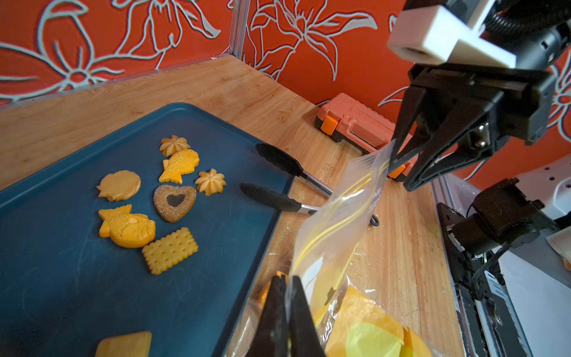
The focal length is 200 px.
Query: Along the camera axes (x right, y down, z forward), how far is the brown heart cookie from the camera in each direction? Give signed values in millimeters.
Result: [-149, 32, 257]
